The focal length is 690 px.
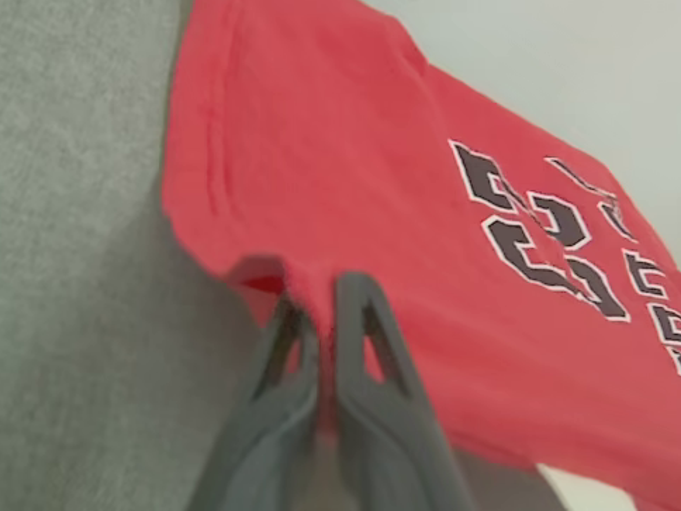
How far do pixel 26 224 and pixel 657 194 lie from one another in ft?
2.101

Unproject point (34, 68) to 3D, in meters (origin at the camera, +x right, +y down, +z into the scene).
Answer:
(-0.080, -0.049, 0.176)

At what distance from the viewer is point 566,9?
50.8cm

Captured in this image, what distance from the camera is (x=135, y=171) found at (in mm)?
185

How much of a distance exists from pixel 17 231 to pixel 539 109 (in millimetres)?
500

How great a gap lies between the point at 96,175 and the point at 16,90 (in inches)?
1.10

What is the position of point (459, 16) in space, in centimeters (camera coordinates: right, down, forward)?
(8.6, -17.3, 50.2)

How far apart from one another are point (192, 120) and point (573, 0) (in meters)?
0.392

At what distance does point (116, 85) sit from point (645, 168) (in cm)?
56.1

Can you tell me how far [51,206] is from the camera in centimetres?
15.7

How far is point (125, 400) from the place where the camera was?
5.75 inches

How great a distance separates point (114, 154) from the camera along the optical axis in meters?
0.181

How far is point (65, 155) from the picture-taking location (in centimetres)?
16.8

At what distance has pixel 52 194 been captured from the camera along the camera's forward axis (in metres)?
0.159

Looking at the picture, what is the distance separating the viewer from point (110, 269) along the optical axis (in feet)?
0.526

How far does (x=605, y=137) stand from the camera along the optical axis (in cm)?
60.4

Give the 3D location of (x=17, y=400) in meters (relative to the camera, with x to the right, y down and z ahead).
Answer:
(-0.062, 0.028, 0.128)
